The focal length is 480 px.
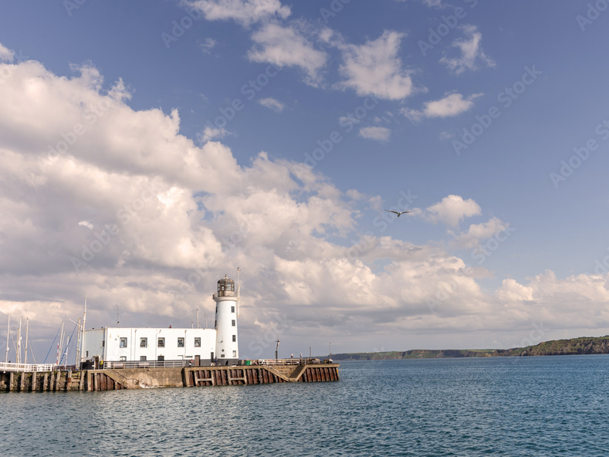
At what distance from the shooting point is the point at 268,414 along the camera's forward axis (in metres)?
48.3

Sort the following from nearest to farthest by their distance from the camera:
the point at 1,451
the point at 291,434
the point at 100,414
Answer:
the point at 1,451
the point at 291,434
the point at 100,414

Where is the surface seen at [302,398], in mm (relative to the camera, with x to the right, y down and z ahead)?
(-267, 21925, 61013)

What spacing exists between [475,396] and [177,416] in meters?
43.4

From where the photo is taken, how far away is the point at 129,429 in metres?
40.2

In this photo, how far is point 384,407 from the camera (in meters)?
56.7

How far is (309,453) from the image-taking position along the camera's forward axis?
106ft

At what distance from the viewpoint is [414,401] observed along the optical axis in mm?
62507

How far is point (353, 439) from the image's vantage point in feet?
121

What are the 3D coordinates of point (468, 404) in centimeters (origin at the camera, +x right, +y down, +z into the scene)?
(1983, 2145, 5846)

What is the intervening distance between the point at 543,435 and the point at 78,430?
126ft

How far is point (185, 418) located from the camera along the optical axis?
149 feet

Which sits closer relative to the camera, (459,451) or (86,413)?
(459,451)

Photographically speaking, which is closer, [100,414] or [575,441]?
[575,441]

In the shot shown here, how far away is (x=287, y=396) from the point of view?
6324 cm

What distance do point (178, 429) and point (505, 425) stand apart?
2871 centimetres

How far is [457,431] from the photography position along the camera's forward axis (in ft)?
132

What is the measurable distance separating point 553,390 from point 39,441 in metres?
72.6

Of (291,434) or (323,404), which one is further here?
(323,404)

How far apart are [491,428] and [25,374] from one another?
220 ft

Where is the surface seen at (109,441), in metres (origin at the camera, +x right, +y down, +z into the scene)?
(-14.92, 16.32, 35.62)

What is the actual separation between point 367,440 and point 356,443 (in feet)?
4.99

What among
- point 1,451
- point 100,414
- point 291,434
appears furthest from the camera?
point 100,414
